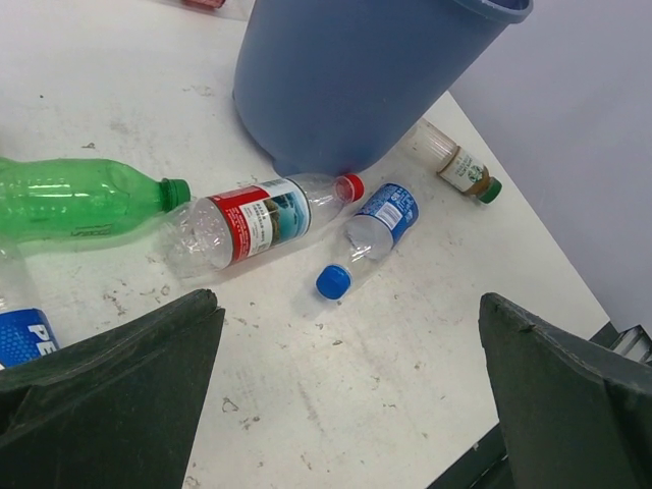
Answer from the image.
* **depth at the green bottle (m):** 0.317
* **the green bottle lateral side:** left
